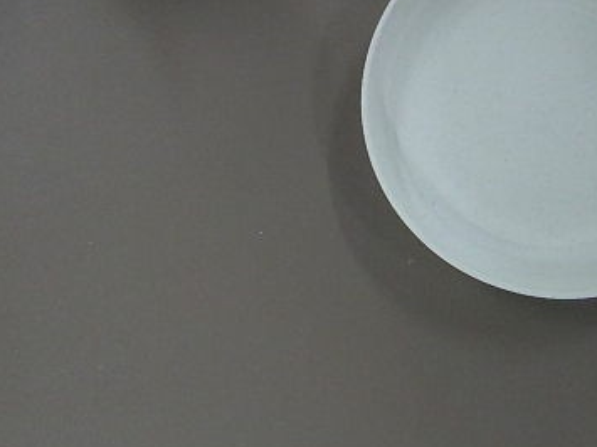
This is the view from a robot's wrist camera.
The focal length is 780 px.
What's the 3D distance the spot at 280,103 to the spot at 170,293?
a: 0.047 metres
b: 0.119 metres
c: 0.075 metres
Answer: b
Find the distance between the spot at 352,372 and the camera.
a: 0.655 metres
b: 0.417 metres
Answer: b
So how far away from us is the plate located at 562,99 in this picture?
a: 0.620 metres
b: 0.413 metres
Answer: b
